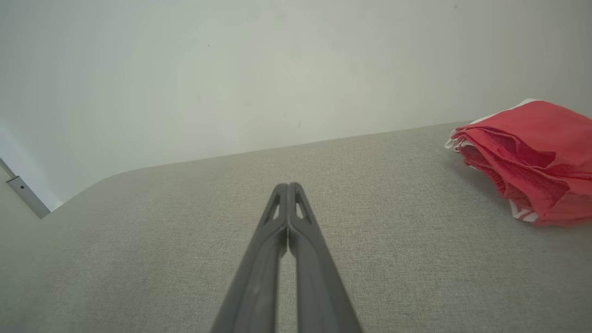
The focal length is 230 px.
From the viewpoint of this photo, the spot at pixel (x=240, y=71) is 60cm away.
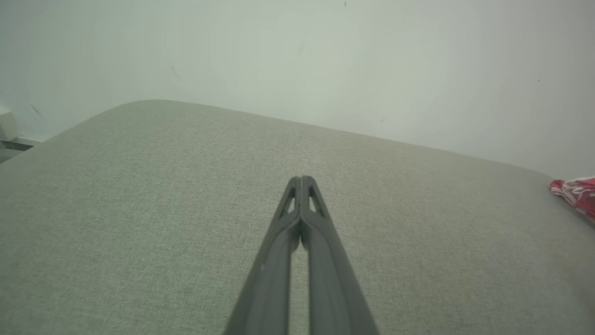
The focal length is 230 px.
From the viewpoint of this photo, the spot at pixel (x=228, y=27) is 54cm away.
